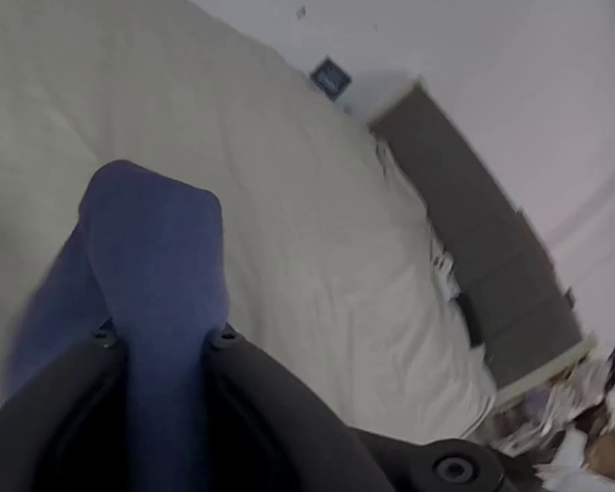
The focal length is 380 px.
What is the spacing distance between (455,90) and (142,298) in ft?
6.47

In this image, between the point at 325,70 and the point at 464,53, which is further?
the point at 464,53

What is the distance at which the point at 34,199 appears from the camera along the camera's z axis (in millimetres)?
260

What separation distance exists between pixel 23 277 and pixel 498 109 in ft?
7.62

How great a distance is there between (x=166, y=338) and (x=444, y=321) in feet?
3.30

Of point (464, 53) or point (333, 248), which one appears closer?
point (333, 248)

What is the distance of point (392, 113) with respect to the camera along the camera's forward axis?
5.034 ft

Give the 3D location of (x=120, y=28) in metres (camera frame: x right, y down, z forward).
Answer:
(-0.292, -0.354, 0.499)

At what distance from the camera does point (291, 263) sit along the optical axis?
56.0cm

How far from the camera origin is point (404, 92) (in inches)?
60.31

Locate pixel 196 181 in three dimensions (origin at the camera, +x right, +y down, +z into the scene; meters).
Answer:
(-0.138, -0.079, 0.463)

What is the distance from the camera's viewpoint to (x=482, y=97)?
186.1 cm

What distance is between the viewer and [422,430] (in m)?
0.65

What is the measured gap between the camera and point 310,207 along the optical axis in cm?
70.5

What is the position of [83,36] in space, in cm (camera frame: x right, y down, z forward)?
(-29.8, -28.5, 40.5)

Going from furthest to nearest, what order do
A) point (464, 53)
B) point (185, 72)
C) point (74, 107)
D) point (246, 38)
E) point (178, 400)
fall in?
point (464, 53), point (246, 38), point (185, 72), point (74, 107), point (178, 400)

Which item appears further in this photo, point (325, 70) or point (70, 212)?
point (325, 70)

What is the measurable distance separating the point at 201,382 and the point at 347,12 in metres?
1.41

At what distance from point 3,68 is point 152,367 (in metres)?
0.38

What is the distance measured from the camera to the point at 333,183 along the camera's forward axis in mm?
874

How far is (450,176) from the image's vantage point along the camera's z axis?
1.32m

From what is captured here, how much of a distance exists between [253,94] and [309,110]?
31.0cm

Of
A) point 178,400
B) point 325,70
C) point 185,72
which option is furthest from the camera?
point 325,70
